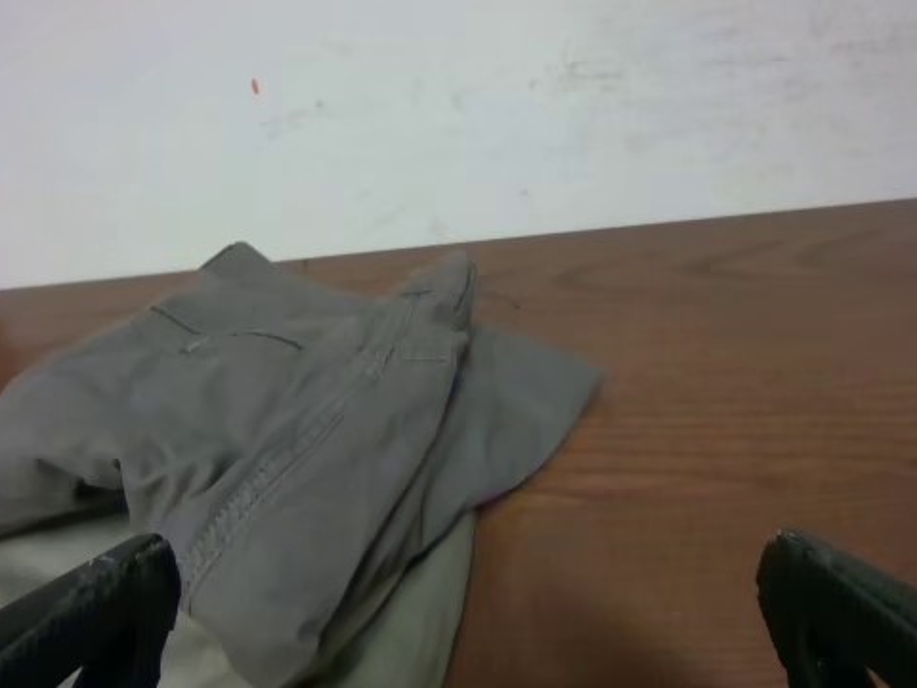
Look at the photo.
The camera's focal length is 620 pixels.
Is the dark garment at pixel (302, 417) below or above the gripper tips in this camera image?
above
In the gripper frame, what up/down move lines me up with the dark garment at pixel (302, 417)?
2.9 inches down
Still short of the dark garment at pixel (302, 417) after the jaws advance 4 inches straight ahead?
yes
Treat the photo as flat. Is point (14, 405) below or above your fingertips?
above
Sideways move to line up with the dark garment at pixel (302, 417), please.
2.8 inches to the left
